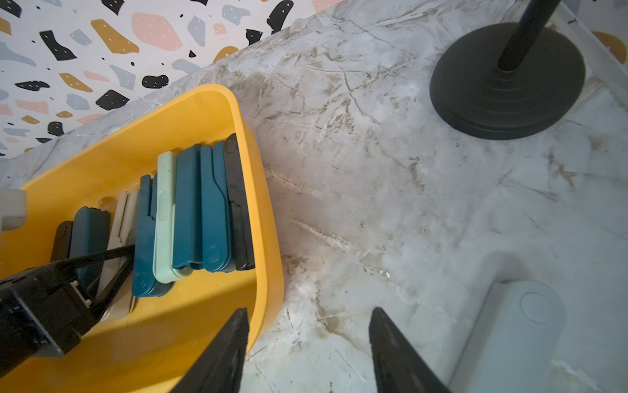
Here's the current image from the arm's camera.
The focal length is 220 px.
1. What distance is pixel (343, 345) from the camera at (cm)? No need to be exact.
19
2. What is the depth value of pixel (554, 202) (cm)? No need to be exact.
17
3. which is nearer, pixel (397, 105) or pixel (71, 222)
pixel (397, 105)
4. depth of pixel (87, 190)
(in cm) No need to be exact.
31
